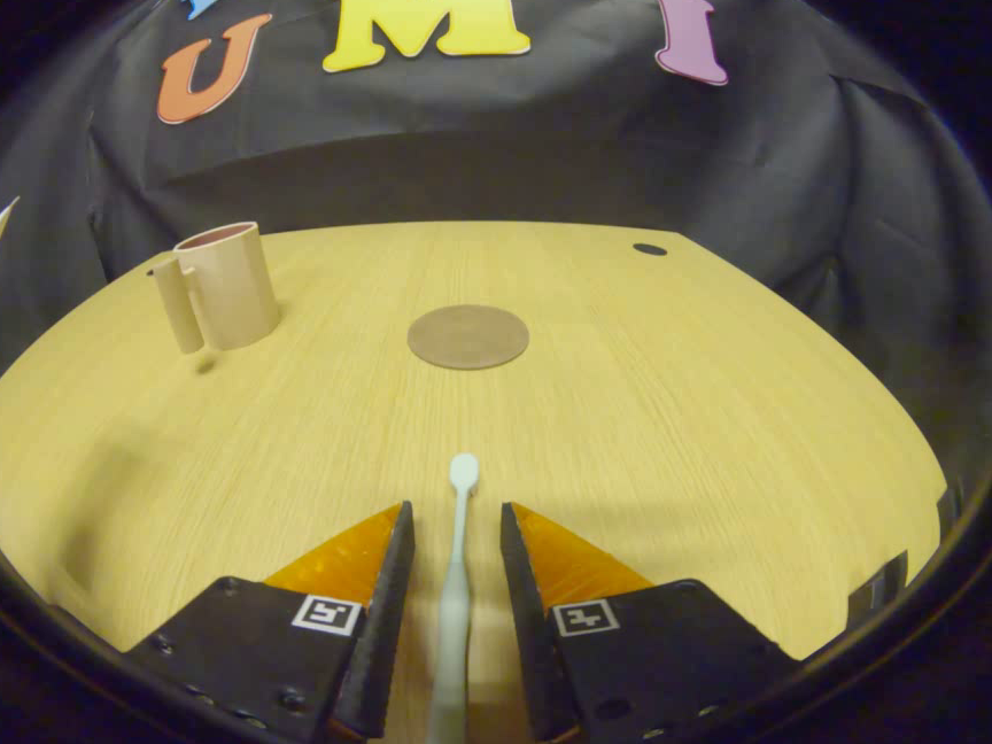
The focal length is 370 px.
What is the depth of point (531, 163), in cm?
54.8
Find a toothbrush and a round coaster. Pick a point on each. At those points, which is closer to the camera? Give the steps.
Toothbrush: pixel (455, 572), depth ≈ 12.8 cm
Round coaster: pixel (467, 336), depth ≈ 30.1 cm
Depths: 12.8 < 30.1
Answer: toothbrush
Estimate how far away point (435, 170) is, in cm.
56.5
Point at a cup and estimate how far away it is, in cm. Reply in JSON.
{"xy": [229, 283], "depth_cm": 26.5}
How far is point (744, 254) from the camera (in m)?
0.581
